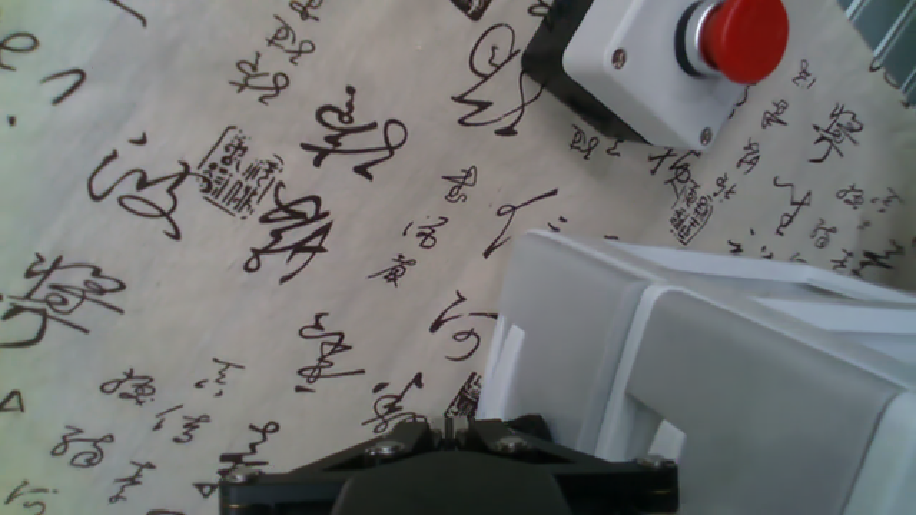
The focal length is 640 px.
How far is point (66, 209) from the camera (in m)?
0.230
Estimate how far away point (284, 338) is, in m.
0.276
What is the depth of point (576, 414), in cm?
25.1
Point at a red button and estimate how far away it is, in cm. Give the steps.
Position in the image: (746, 27)
Edges: (700, 42), (786, 42)
Size in the image = 786 - 700 = 86 px
Real size ≈ 3.1 cm
Depth = focal length × real size / size in the image = 640 × 3.1 / 86 = 23.1 cm
